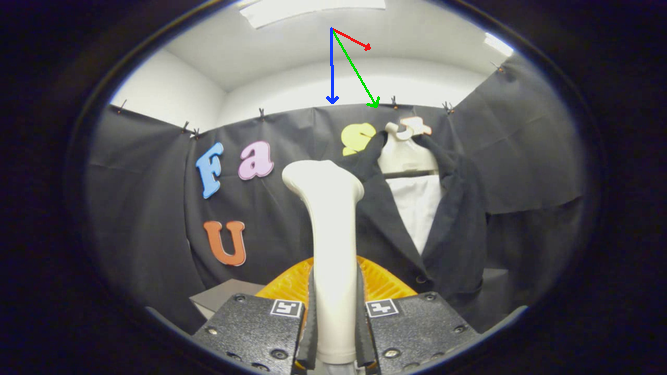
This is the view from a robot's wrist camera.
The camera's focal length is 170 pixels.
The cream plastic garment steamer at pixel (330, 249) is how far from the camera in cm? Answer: ~10.7cm
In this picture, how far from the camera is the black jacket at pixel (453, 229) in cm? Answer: ~24.3cm
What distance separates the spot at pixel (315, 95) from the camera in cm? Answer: ~103.3cm
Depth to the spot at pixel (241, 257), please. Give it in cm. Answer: ~69.6cm
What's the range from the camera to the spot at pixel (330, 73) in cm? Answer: ~106.8cm
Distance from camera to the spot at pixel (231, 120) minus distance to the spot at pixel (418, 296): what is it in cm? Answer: ~106.0cm
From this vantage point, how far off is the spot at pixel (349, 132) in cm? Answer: ~81.1cm
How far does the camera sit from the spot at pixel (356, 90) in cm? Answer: ~98.4cm
